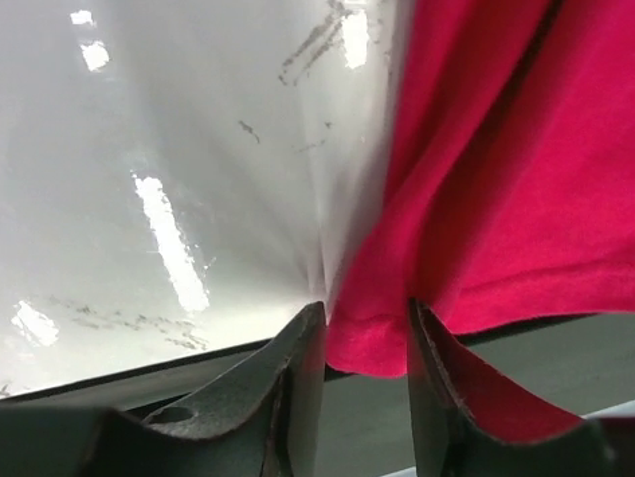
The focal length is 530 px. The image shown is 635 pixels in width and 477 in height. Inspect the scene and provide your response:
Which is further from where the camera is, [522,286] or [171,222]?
[522,286]

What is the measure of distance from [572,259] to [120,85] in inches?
5.47

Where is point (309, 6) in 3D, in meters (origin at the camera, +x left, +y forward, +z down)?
(0.001, 0.095, -0.041)

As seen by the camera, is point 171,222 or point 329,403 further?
point 329,403

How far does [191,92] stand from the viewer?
102 mm

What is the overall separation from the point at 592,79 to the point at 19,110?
4.69 inches

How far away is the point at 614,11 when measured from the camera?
0.327 feet

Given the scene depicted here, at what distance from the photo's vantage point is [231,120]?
109 millimetres

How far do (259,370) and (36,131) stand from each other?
2.37 inches

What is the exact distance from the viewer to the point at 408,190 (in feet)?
0.416

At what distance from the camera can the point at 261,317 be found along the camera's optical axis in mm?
160

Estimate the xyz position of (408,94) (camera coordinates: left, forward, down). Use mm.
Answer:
(-19, 111, -30)

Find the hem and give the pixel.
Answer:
[364, 341]

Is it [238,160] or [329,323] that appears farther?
[329,323]

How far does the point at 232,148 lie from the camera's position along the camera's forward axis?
0.114 metres

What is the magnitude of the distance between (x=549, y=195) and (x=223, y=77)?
9.3 centimetres

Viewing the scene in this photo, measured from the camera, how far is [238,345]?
168 mm

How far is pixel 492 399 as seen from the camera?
0.078 metres
